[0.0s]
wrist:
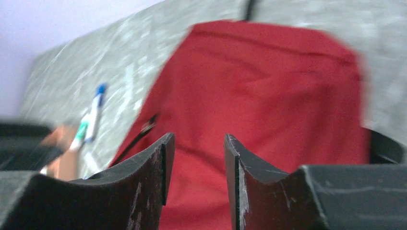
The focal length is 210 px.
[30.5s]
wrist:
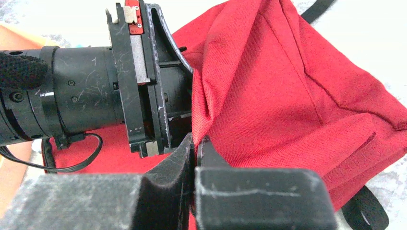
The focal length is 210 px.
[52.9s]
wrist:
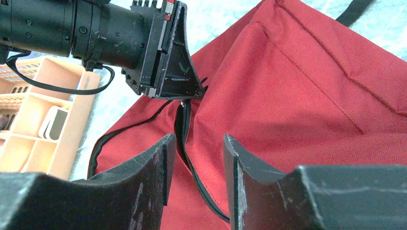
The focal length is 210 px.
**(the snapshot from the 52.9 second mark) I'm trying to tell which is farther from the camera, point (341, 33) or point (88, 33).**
Of point (341, 33) and point (88, 33), the one sitting further away is point (341, 33).

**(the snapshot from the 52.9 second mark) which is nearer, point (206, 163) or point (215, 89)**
When point (206, 163) and point (215, 89) are compared by distance to the camera, the closer is point (206, 163).

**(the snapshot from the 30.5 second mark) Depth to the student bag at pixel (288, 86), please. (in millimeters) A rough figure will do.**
The range from the camera to the student bag at pixel (288, 86) is 241 mm.

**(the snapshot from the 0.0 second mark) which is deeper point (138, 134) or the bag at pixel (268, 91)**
Between point (138, 134) and the bag at pixel (268, 91), the greater distance from the camera belongs to point (138, 134).

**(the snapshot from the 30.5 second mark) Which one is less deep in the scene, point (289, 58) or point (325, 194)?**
Of point (325, 194) and point (289, 58), the one nearer the lens is point (325, 194).

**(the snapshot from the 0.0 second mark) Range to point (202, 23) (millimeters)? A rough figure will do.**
The range from the camera to point (202, 23) is 356 mm.

